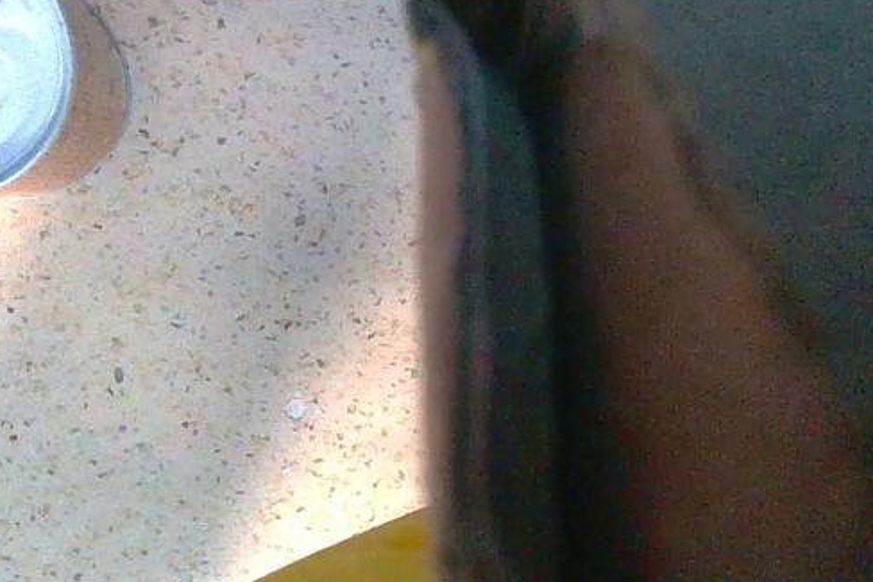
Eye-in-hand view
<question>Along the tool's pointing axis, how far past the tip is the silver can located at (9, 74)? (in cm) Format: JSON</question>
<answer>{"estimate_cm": 11.3}</answer>
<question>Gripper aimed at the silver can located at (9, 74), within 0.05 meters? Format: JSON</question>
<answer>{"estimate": false}</answer>
